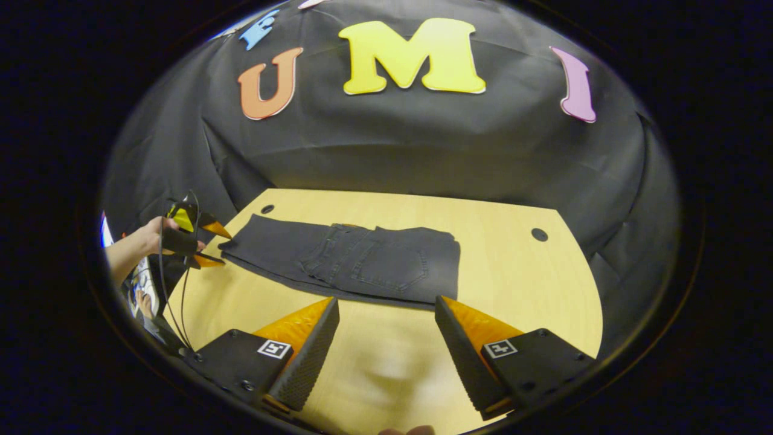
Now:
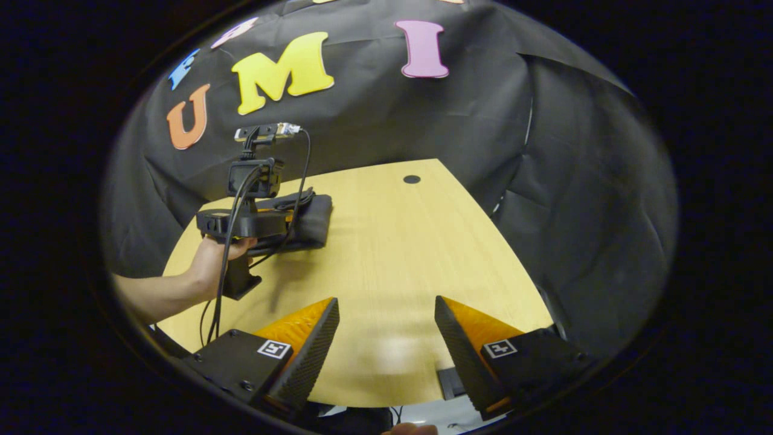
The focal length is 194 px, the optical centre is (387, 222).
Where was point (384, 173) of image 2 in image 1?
[507, 215]
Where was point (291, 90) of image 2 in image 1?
[426, 81]
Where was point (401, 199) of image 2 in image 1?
[534, 259]
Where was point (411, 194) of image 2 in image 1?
[543, 254]
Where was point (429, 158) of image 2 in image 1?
[550, 208]
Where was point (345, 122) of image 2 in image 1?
[486, 143]
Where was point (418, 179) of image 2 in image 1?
[545, 235]
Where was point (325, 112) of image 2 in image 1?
[468, 123]
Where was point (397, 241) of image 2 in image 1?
[532, 318]
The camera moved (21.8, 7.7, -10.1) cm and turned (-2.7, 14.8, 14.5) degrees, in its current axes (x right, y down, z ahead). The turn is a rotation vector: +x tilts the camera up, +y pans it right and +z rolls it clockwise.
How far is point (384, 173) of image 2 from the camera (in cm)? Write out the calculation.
Match in image 1: (507, 215)
Lens distortion: too large to triangulate
Depth by eye ≈ 65.8 cm
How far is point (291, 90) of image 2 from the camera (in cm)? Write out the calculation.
Match in image 1: (426, 81)
Lens distortion: too large to triangulate
Depth by eye ≈ 44.0 cm
